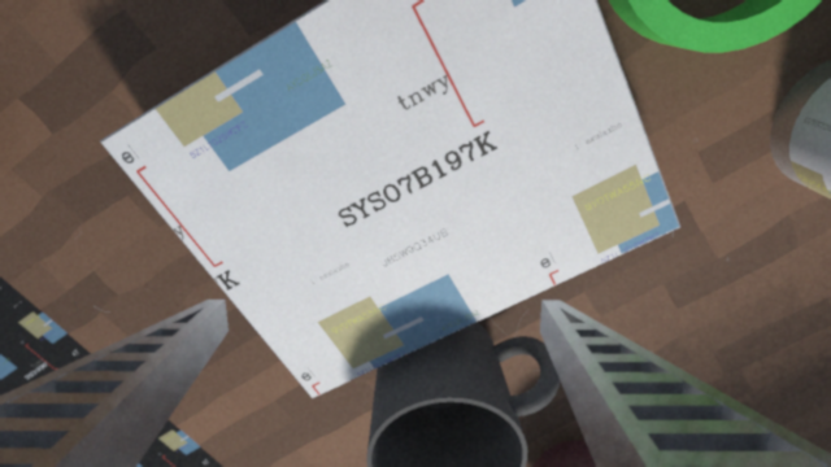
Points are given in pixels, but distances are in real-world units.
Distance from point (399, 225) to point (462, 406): 15 centimetres
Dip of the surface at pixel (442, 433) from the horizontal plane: 88 degrees
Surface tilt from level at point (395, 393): 88 degrees
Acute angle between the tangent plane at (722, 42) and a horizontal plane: 0 degrees
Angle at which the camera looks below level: 65 degrees
